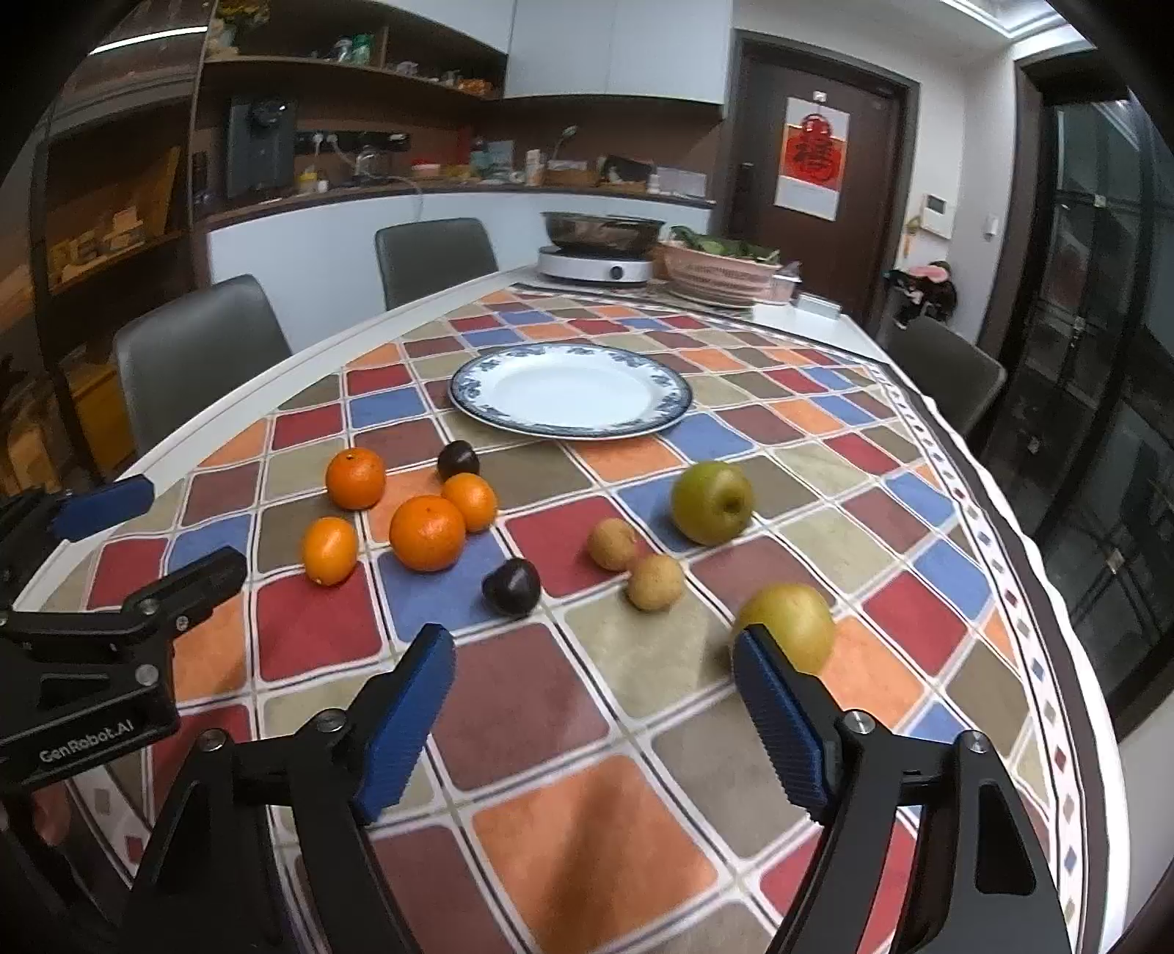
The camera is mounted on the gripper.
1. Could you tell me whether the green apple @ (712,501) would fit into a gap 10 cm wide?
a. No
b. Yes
b
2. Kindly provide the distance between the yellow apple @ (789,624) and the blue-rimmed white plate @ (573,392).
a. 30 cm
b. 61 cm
a
